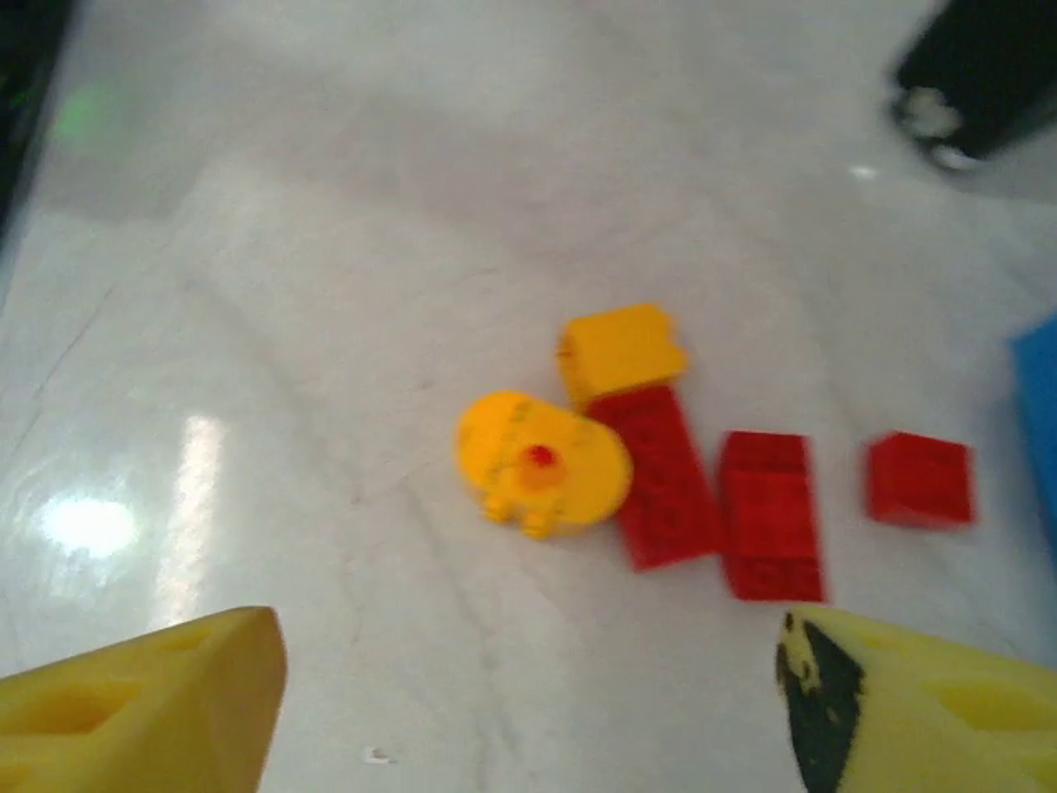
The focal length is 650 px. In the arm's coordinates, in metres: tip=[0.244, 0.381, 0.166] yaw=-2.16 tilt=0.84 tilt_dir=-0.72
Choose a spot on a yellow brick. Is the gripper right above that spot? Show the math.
Yellow brick: pixel (621, 349)
Where the gripper would land: (470, 650)
Offset right in the picture ≈ 0.053 m
Offset up in the picture ≈ 0.105 m
Picture right, in the arm's axes = (cos(yaw), sin(yaw)) = (cos(-2.16), sin(-2.16)) = (-0.556, -0.831)
Picture up, in the arm's axes = (-sin(yaw), cos(yaw)) = (0.831, -0.556)
Move = offset right * picture right + offset up * picture up = 0.053 * (-0.556, -0.831) + 0.105 * (0.831, -0.556) = (0.058, -0.102) m
Target = tip + move = (0.244, 0.381) + (0.058, -0.102) = (0.302, 0.279) m
Length of the move = sqrt(0.058^2 + (-0.102)^2) = 0.117 m
Lined up (within 0.02 m)? 0.117 >= 0.02, so no
